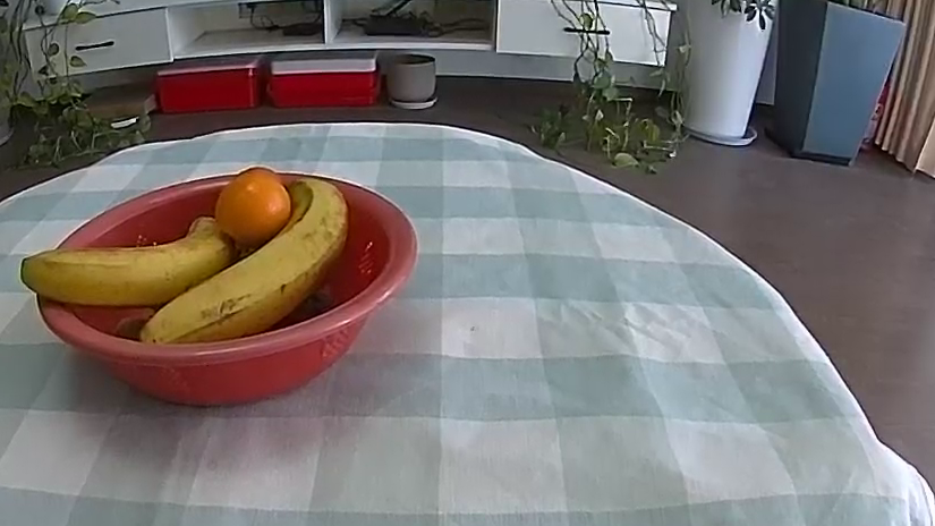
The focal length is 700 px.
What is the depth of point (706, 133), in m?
1.980
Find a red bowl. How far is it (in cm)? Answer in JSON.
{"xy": [252, 368], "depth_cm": 29.4}
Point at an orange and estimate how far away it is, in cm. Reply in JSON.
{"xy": [252, 204], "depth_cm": 34.6}
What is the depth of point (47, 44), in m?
1.798
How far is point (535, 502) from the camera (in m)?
0.283
